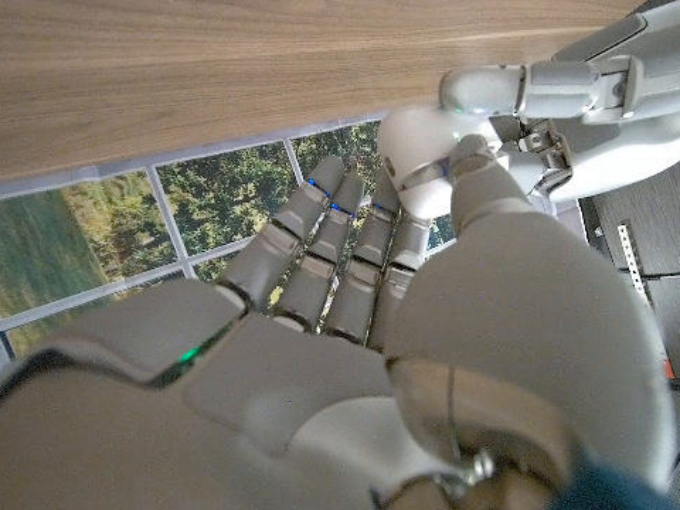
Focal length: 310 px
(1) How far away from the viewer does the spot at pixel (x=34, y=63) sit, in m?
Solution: 0.275m
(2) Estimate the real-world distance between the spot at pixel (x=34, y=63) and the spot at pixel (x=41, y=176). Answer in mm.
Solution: 191mm
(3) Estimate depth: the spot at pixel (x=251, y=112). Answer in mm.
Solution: 450mm
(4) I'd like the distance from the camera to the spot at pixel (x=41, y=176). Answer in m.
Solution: 0.415m
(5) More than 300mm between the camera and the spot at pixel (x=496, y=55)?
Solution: yes
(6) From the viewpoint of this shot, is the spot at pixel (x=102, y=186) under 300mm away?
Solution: no
